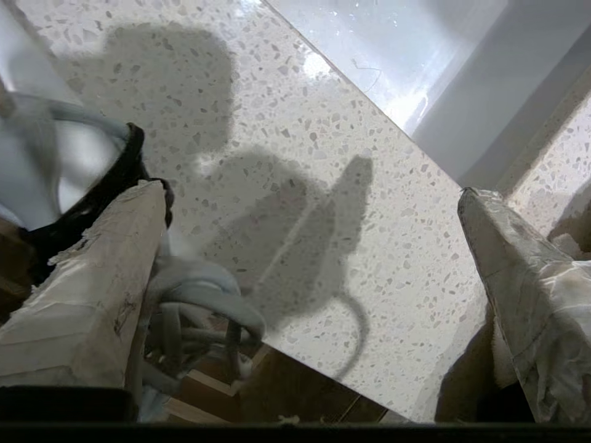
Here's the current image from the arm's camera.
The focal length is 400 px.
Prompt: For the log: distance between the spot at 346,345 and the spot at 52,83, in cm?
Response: 19.0 centimeters.

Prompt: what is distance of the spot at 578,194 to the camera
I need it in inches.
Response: 9.8 inches.

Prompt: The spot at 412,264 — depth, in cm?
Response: 22.6 centimeters.

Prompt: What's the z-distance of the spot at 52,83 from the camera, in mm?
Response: 131 millimeters.

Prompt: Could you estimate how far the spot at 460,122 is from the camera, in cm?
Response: 31.2 centimeters.

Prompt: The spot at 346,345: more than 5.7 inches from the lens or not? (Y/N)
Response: Y.

